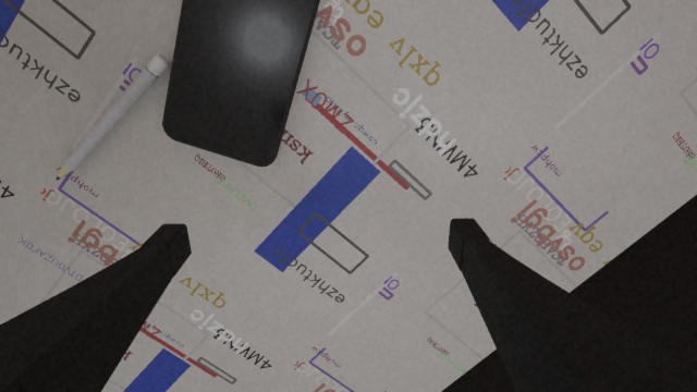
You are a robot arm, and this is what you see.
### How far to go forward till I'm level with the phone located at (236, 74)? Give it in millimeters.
121 millimetres

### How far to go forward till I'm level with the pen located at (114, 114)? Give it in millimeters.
120 millimetres

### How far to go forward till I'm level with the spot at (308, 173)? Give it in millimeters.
128 millimetres

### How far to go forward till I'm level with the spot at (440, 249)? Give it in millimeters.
127 millimetres

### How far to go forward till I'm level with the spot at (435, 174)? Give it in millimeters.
127 millimetres

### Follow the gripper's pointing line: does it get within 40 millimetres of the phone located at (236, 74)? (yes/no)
no

